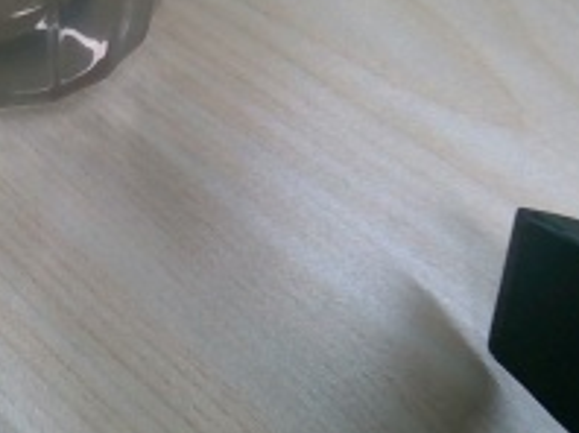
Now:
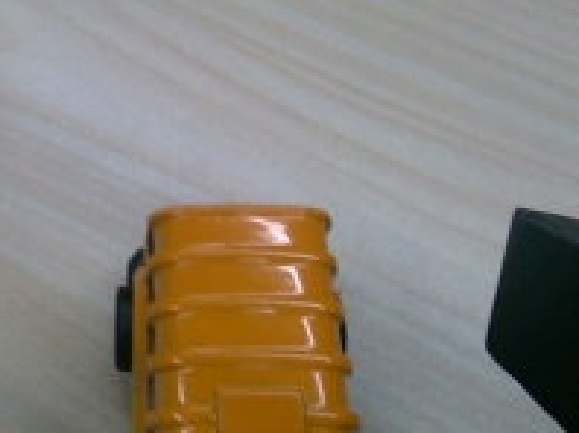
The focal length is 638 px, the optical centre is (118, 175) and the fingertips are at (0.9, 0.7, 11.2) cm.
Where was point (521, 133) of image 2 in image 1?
out of view
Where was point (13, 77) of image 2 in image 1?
[524, 168]
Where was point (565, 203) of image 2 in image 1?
out of view
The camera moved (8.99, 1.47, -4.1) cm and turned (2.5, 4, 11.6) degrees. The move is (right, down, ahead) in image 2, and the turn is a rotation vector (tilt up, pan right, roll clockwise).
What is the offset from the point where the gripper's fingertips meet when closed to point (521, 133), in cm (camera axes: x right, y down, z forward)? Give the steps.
In image 1: out of view, so can't triangulate
Depth ≈ 15.0 cm
Right of the camera = (x - centre x) * depth / focal length = (521 - 118) * 15.0 / 638 = 9.5 cm
Down from the camera = (y - centre y) * depth / focal length = (133 - 175) * 15.0 / 638 = -1.0 cm
Offset = (right, down, depth) - fingertips = (9.5, -1.0, 15.0) - (0.9, 0.7, 11.2) = (8.6, -1.7, 3.8) cm
Between the fingers? no
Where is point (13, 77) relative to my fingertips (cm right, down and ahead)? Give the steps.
In image 1: (524, 168)
Lens distortion: small
Without the rotation = (524, 168) rotated by (-2.5, -4, -11.6) degrees = (457, 122)
Shift in x = 457 - 13 = 444 px
Pixels from centre = 457 - 118 = 339 px
Depth = (focal length * move right - pixels from centre * move ahead) / shift = (638 * 8.99 - 339 * (-4.1)) / 444 = (5735.62 - (-1389.9)) / 444 = 7125.52 / 444 = 16.0 cm
Right of the camera = (x - centre x) * depth / focal length = (13 - 118) * 16.0 / 638 = -2.6 cm
Down from the camera = (y - centre y) * depth / focal length = (77 - 175) * 16.0 / 638 = -2.5 cm
Offset = (right, down, depth) - fingertips = (-2.6, -2.5, 16.0) - (0.9, 0.7, 11.2) = (-3.5, -3.2, 4.8) cm
Between the fingers? no
